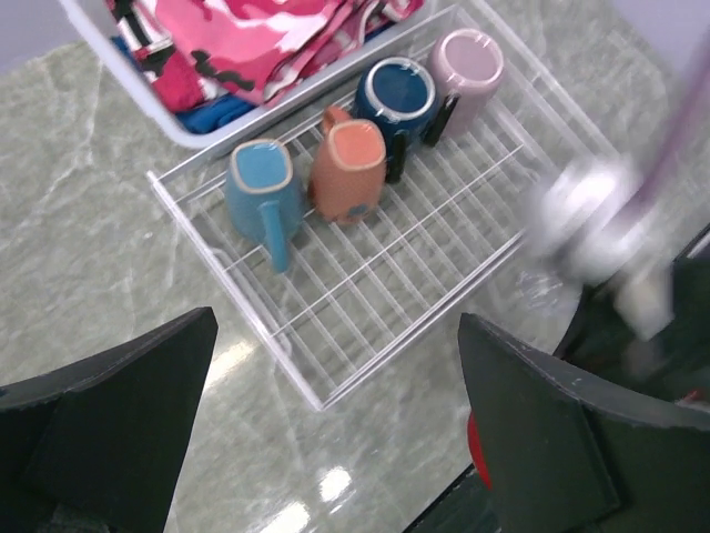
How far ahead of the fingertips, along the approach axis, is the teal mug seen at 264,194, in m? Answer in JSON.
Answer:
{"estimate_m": 0.204}
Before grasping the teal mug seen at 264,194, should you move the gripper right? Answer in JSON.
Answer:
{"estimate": false}
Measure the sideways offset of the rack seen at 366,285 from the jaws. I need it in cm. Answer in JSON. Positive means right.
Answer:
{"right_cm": 1.8}
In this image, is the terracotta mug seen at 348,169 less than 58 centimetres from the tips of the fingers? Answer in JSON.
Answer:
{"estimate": true}
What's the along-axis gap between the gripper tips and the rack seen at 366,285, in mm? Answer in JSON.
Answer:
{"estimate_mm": 234}
